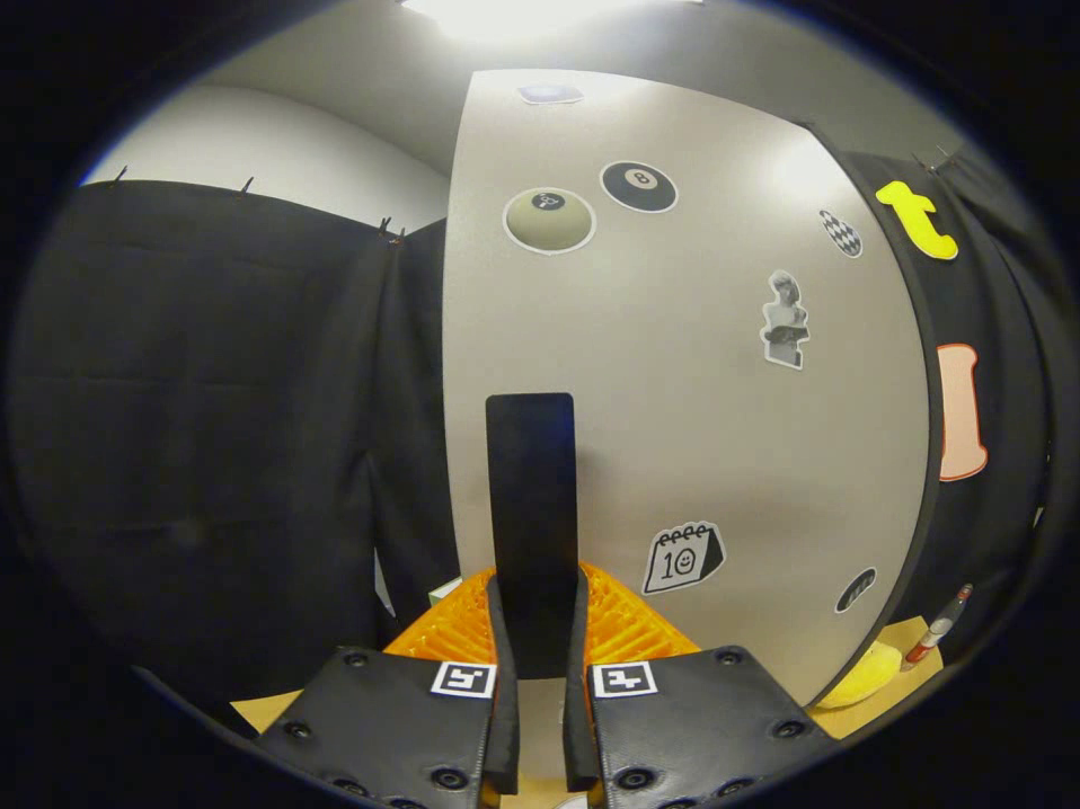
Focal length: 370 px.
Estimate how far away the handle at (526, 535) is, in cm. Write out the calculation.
True size ≈ 2.8 cm
Opposite edges: (494, 537), (578, 534)
Size in the image = sqrt((578 - 494)^2 + (537 - 534)^2) = 84 px
Distance from the camera = focal length * true size / size in the image = 370 * 2.8 / 84 = 12.3 cm
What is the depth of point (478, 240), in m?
0.150
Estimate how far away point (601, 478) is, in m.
0.153
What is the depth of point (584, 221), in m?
0.156
